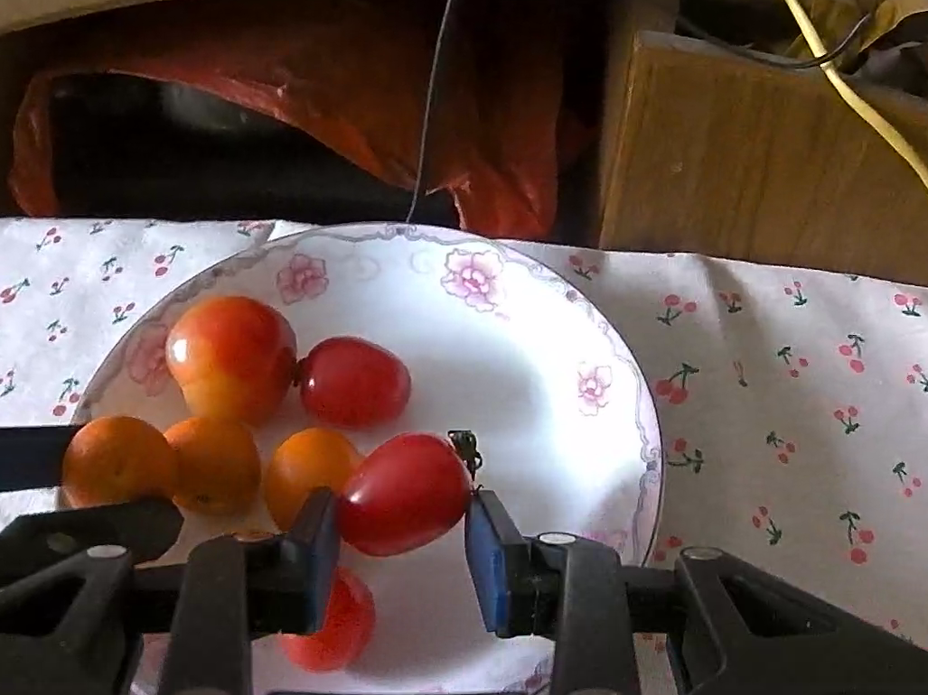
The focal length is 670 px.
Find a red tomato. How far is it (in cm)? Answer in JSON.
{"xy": [405, 491], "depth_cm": 13.8}
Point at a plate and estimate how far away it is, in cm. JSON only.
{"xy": [571, 310], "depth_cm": 21.0}
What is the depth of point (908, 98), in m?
0.183
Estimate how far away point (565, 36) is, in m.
0.413
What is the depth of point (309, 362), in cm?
20.8
